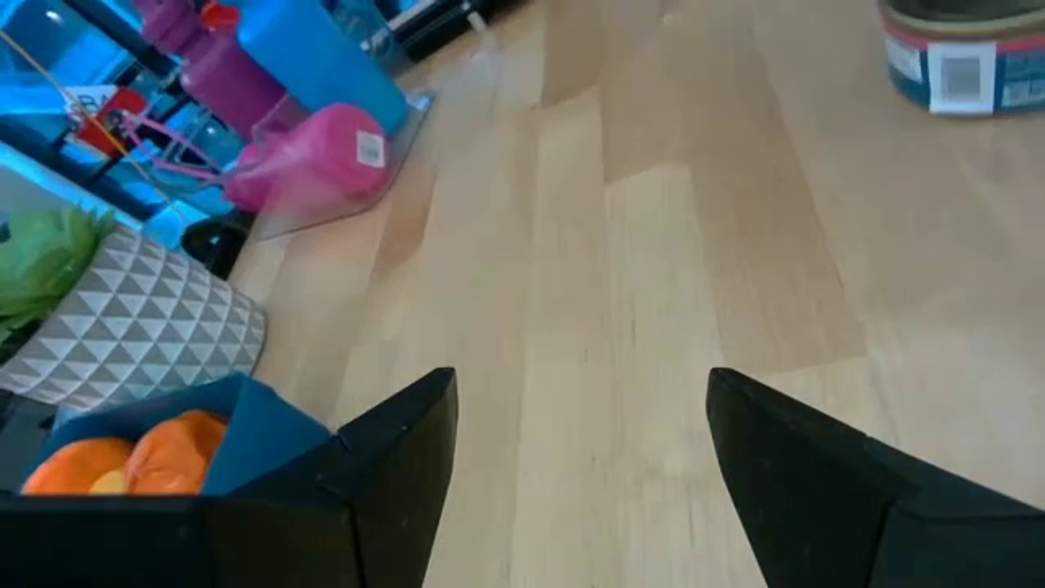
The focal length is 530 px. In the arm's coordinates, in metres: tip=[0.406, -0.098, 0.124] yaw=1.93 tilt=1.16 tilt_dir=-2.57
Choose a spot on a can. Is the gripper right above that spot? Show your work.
Can: pixel (964, 43)
Going straight down, the gripper lands at: (702, 556)
Gap right in the image ≈ 0.146 m
Gap up in the image ≈ 0.147 m
Image right, in the arm's axes = (cos(yaw), sin(yaw)) = (cos(1.93), sin(1.93)) = (-0.352, 0.936)
Image up, in the arm's axes = (-sin(yaw), cos(yaw)) = (-0.936, -0.352)
Move = gap right · image right + gap up · image up = 0.146 · (-0.352, 0.936) + 0.147 · (-0.936, -0.352) = (-0.189, 0.085) m
Target = tip + move = (0.406, -0.098) + (-0.189, 0.085) = (0.217, -0.013) m
Length of the move = √((-0.189)² + 0.085²) = 0.207 m
Lined up (within 0.02 m)? 0.207 ≥ 0.02, so no
